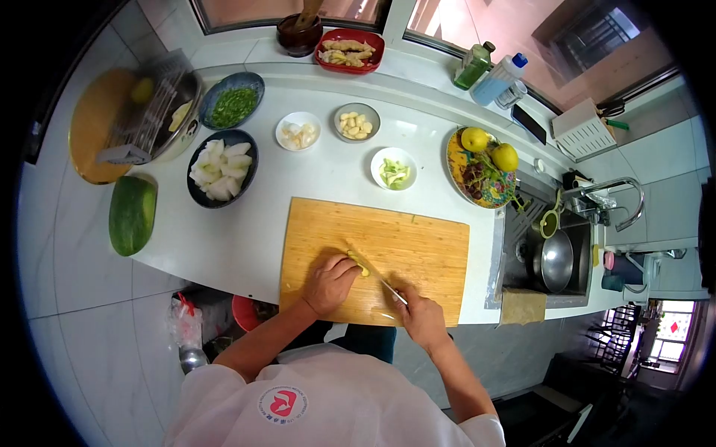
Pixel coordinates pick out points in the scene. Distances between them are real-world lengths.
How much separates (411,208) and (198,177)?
51.9 cm

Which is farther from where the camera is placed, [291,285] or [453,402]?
[291,285]

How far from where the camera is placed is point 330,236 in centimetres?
51.0

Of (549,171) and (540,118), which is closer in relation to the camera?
(540,118)

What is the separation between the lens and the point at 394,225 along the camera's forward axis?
1.754 ft

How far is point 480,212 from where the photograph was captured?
1.942ft

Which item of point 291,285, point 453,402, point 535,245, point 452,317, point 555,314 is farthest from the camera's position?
point 535,245

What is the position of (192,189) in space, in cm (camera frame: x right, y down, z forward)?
(-42.8, -10.9, 42.7)

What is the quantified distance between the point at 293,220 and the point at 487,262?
538mm

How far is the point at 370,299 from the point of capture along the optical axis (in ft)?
1.676

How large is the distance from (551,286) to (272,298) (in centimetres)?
113.2

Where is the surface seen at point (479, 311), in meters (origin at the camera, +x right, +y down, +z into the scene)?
(0.325, 0.225, 0.587)

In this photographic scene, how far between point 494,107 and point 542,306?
707 mm

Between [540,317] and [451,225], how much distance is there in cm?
55.2

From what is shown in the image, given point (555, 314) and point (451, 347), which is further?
point (555, 314)

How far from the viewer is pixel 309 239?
0.502 m

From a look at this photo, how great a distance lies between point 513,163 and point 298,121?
0.609 metres

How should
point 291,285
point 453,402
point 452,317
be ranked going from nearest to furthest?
point 453,402 < point 291,285 < point 452,317

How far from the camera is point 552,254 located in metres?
0.886

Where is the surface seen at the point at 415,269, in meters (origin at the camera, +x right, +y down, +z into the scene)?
(0.112, 0.084, 0.536)

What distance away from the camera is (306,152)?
0.552 meters

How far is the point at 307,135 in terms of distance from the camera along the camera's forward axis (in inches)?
20.70

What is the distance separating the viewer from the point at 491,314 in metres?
0.589
